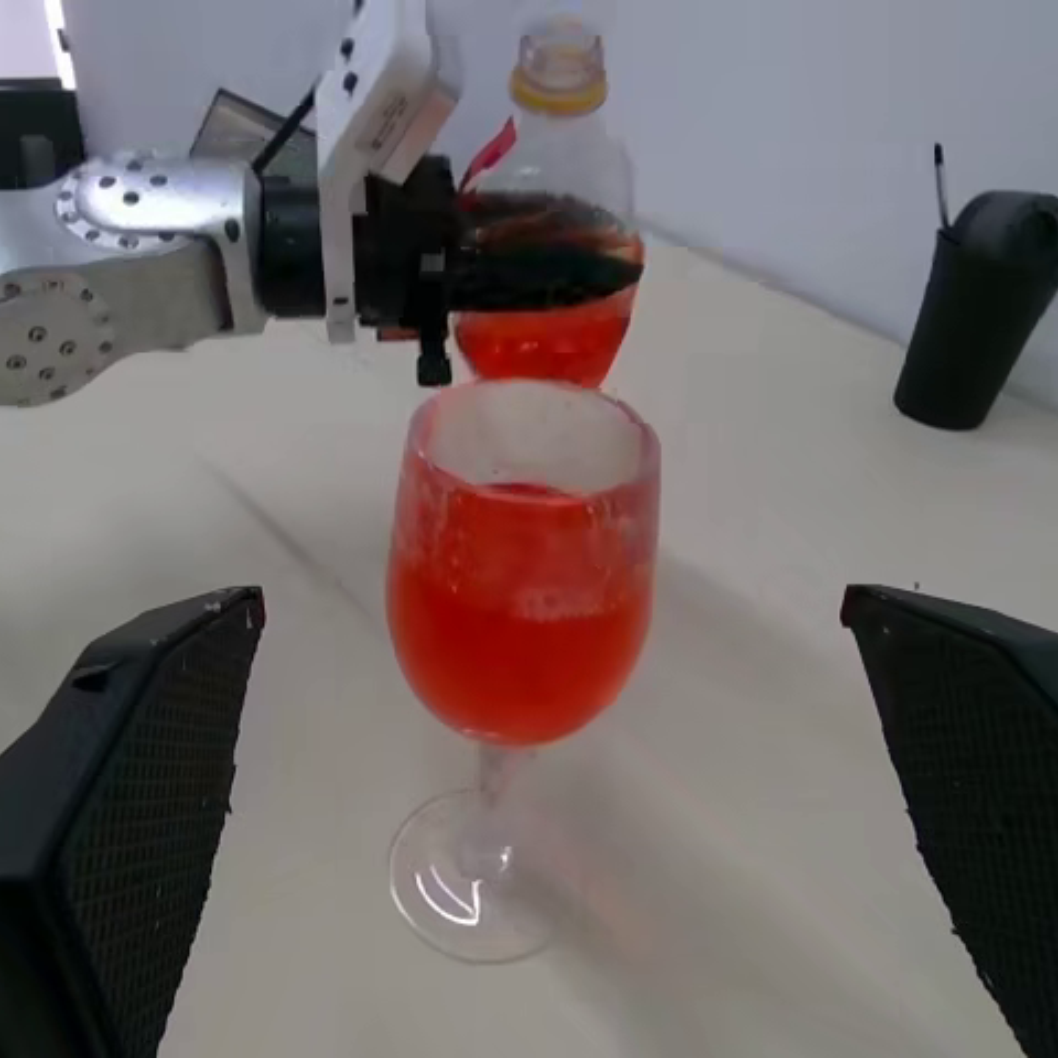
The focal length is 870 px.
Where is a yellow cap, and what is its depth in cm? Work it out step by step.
Location: (556, 78)
Edge pixels: (516, 66), (602, 66)
Size in pixels = 602 - 516 = 86 px
Physical size ≈ 2.8 cm
Depth = focal length * physical size / size in pixels = 870 * 2.8 / 86 = 28.3 cm
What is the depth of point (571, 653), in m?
0.199
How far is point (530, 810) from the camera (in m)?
0.323
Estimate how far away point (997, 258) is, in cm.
51.2
